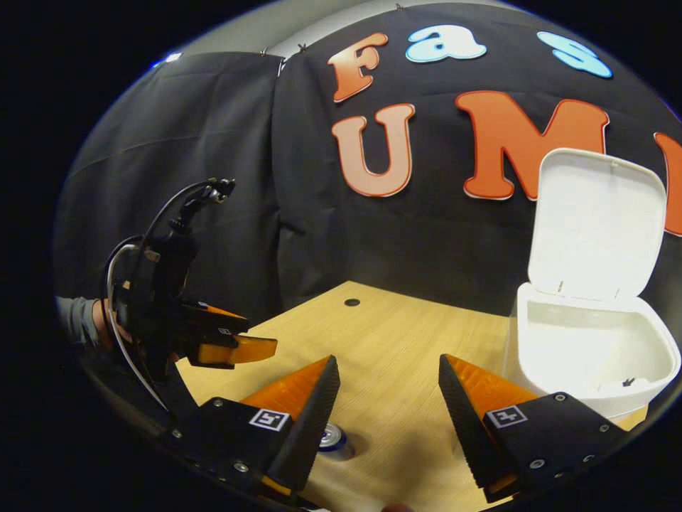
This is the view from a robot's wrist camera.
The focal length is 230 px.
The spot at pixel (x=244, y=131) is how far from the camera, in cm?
about 67.4cm
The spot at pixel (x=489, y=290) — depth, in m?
about 0.471m
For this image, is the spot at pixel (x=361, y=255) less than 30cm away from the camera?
no
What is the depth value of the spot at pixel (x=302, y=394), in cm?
about 9.5cm
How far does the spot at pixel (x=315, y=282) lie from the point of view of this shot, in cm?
about 75.8cm
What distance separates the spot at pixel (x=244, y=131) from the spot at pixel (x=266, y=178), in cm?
about 24.0cm
